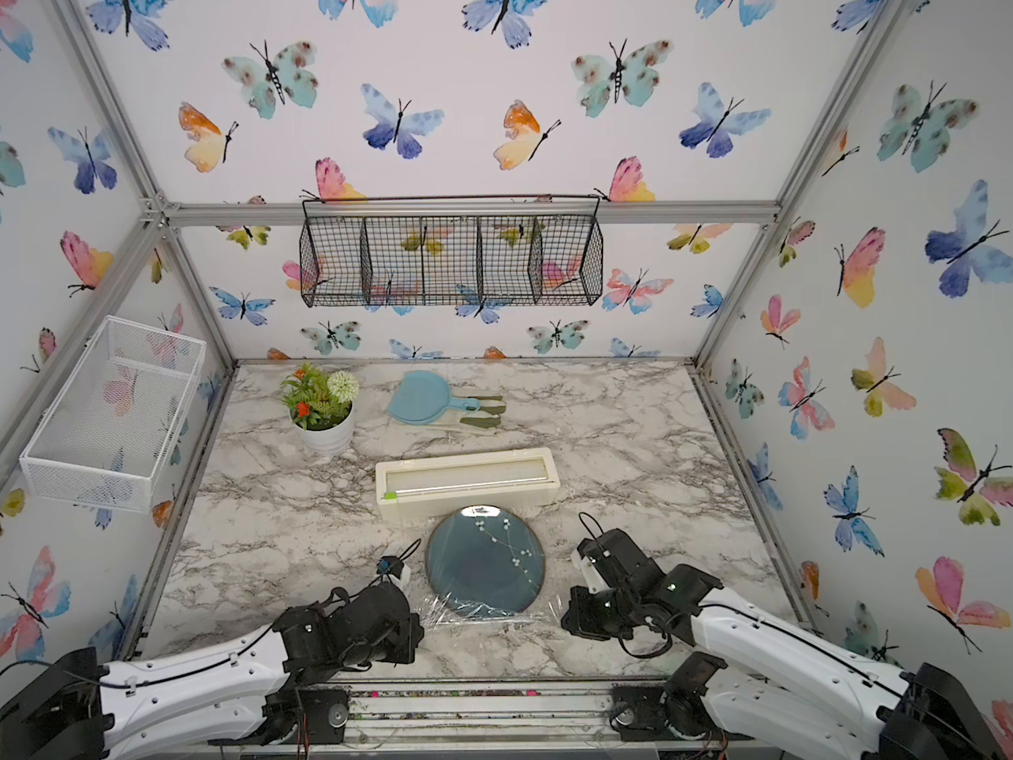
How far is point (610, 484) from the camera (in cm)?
101.7
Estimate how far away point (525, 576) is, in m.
0.883
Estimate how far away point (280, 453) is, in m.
1.066
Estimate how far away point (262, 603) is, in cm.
86.6
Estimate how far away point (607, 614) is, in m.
0.706
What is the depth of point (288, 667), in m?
0.556
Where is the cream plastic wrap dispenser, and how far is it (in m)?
(424, 485), 0.933 m
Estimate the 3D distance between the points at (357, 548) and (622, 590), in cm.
47.2
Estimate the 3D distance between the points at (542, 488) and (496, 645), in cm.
28.2
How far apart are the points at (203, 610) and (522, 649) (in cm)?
54.8
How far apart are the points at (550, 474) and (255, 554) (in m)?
0.568
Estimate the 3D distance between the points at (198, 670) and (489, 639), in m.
0.474
